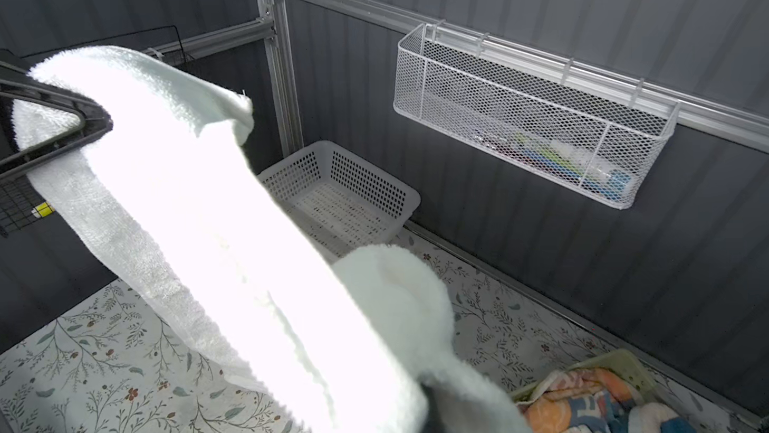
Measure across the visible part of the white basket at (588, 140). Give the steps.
True size ≈ 38.1 cm
Opposite edges: (398, 60), (655, 158)
Apparent size = √((655 - 398)² + (158 - 60)²) = 275 px
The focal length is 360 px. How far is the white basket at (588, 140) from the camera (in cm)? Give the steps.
Distance from the camera = focal length · true size / apparent size = 360 · 38.1 / 275 = 49.9 cm
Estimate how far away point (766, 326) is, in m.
0.562
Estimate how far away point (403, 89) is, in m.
0.599
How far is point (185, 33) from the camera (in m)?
0.723
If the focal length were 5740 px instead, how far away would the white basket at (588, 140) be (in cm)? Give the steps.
Distance from the camera = focal length · true size / apparent size = 5740 · 38.1 / 275 = 795.3 cm
